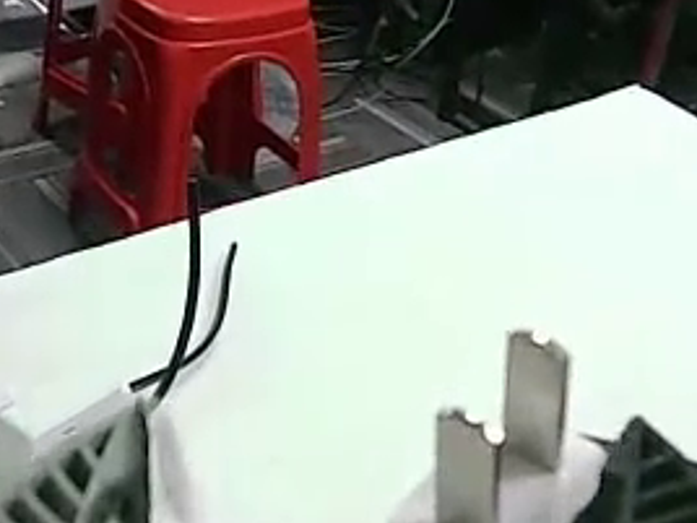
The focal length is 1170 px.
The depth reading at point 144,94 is 1.58m.
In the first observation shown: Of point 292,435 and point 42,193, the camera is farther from point 42,193.
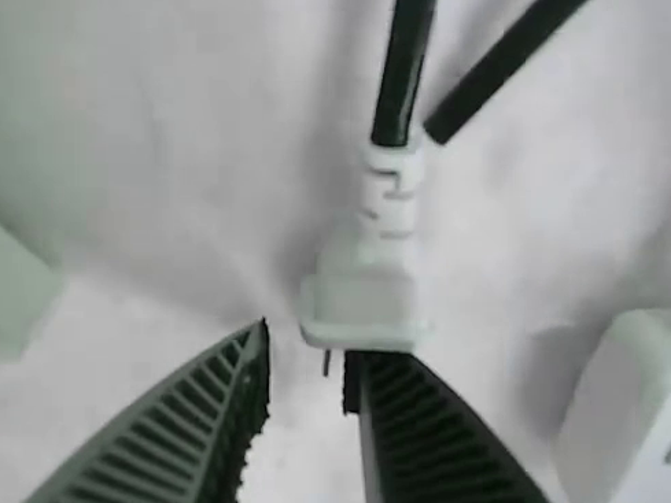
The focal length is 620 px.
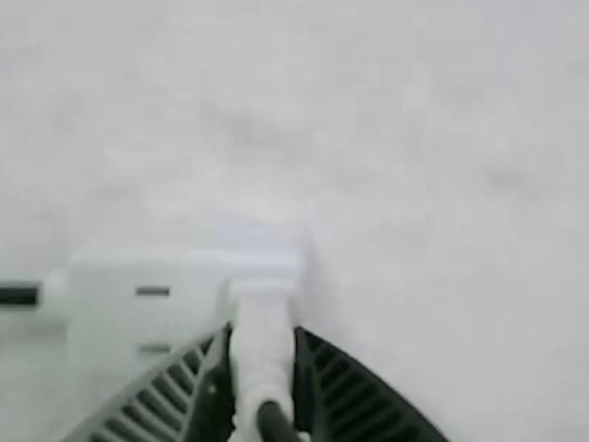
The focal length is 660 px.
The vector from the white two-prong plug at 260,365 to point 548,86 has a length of 0.08m.
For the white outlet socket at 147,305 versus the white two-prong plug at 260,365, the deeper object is the white outlet socket.
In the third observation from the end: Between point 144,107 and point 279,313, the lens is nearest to point 279,313.
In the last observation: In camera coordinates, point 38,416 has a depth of 0.18m.
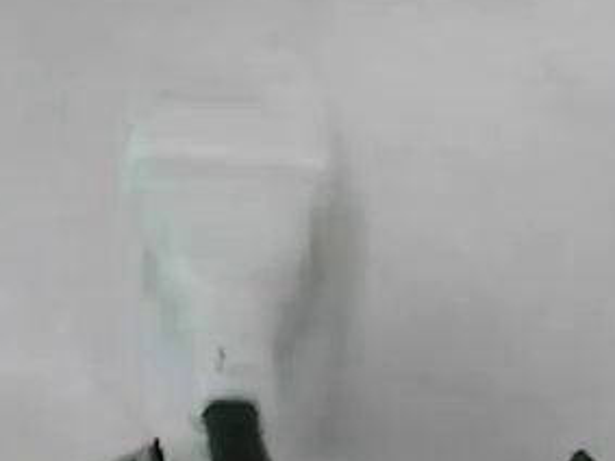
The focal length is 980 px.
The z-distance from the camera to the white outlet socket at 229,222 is 0.15m.
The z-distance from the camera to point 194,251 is 0.15m.
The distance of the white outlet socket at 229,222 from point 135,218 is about 0.02m.
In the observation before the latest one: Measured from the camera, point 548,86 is 0.14m away.
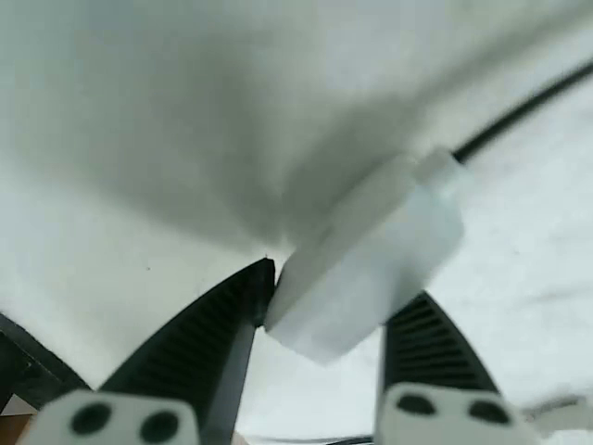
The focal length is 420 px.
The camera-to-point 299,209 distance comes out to 0.12m.
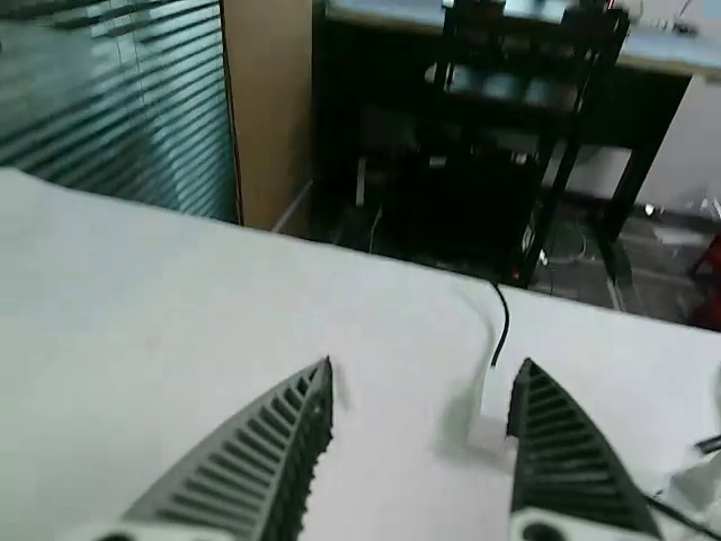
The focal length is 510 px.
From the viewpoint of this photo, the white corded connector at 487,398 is 0.33m away.
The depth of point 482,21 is 1.05m.
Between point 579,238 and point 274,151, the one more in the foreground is point 274,151.
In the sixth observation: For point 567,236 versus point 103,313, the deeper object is point 567,236.
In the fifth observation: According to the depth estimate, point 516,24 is 0.08m from the camera.
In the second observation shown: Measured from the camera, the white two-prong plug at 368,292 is 0.11m away.
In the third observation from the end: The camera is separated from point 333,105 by 0.16m.
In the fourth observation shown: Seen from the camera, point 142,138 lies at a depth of 0.16m.
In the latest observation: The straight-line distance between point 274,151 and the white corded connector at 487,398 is 0.99m.
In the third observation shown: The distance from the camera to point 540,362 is 0.15m.
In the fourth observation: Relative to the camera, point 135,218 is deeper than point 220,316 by 0.03m.
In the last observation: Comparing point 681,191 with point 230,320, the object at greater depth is point 681,191.
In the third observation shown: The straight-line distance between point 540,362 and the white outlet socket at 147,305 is 0.09m.
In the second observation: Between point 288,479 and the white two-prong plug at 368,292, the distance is 0.08m.
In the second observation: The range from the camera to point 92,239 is 0.12m.
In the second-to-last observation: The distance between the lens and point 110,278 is 0.15m.
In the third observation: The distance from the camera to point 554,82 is 0.14m.
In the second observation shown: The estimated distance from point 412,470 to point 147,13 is 0.08m.
